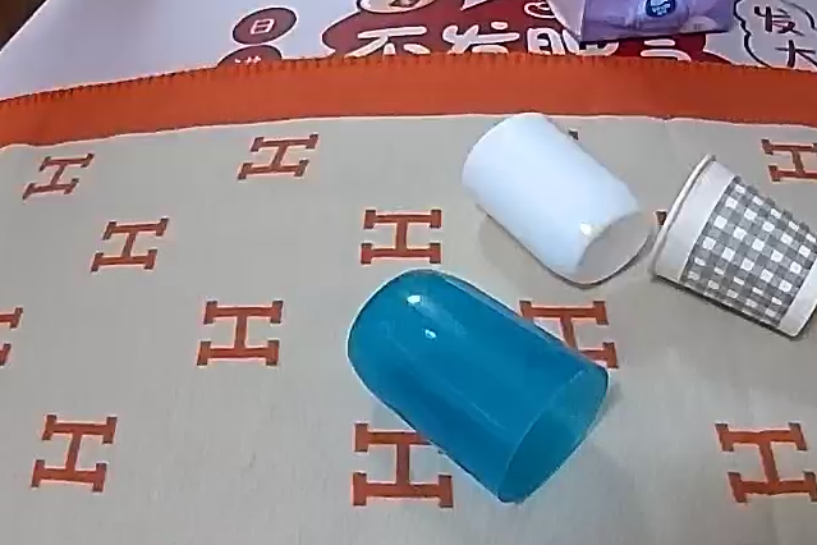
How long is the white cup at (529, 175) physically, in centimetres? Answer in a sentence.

Measured along its longest side, the white cup at (529, 175) is about 10.2 centimetres.

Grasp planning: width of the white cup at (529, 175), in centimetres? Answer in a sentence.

The real width of the white cup at (529, 175) is roughly 5.8 centimetres.

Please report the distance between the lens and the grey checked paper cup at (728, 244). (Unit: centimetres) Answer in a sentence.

In camera coordinates, the grey checked paper cup at (728, 244) has a depth of 36.0 centimetres.

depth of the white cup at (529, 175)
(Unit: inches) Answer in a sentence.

The estimated depth of the white cup at (529, 175) from the camera is 15.5 inches.

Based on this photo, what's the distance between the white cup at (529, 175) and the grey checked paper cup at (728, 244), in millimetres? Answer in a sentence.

The estimated distance from the grey checked paper cup at (728, 244) to the white cup at (529, 175) is 106 millimetres.

